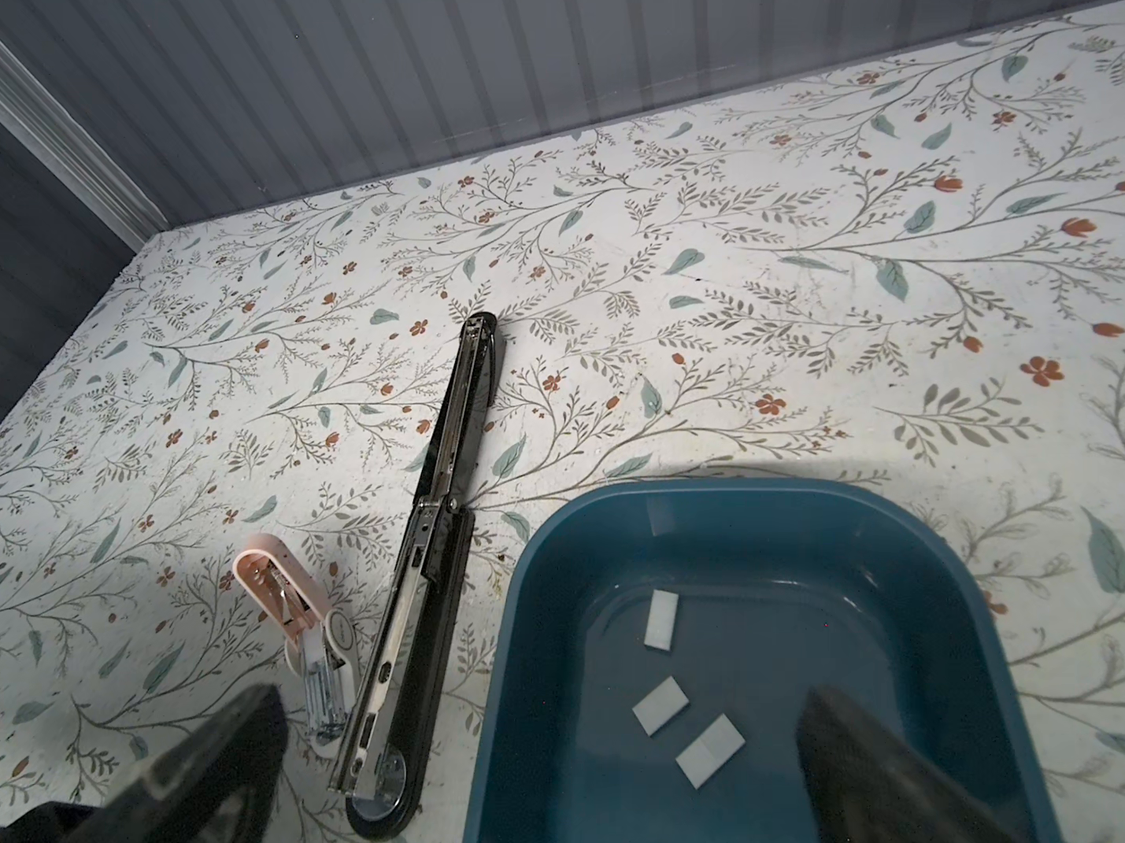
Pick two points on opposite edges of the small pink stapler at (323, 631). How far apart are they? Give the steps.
True size ≈ 3.8 cm
Edge pixels: (284, 650), (349, 620)
Apparent size = √((349 - 284)² + (650 - 620)²) = 72 px
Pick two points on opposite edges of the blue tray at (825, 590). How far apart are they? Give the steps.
True size ≈ 16.5 cm
Edge pixels: (490, 688), (1013, 688)
Apparent size = 1013 - 490 = 523 px
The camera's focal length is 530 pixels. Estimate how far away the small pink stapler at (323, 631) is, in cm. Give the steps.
Distance from the camera = focal length × true size / apparent size = 530 × 3.8 / 72 = 28.0 cm
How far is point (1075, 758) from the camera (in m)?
0.190
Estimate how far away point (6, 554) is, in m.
0.445
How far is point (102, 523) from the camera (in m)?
0.429
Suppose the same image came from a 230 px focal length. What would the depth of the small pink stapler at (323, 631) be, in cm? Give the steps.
Distance from the camera = focal length × true size / apparent size = 230 × 3.8 / 72 = 12.1 cm
